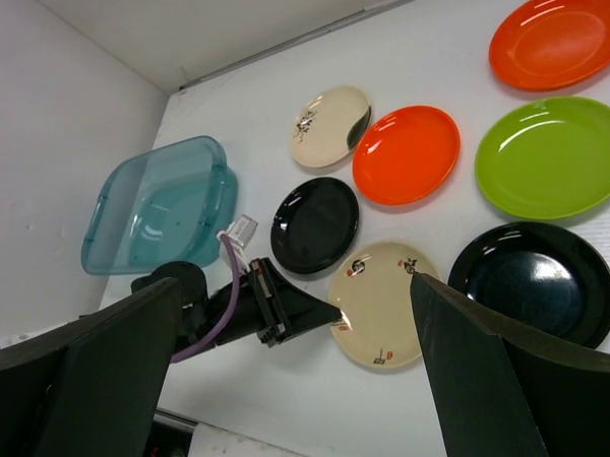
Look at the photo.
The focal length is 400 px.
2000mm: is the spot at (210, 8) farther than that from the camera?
No
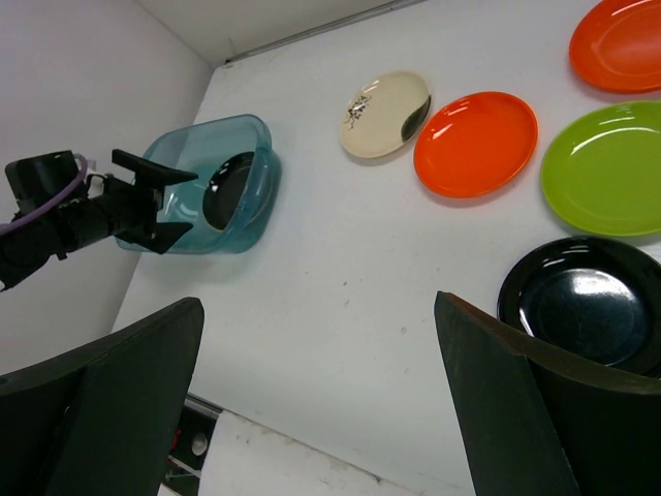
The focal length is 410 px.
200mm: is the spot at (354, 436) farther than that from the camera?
Yes
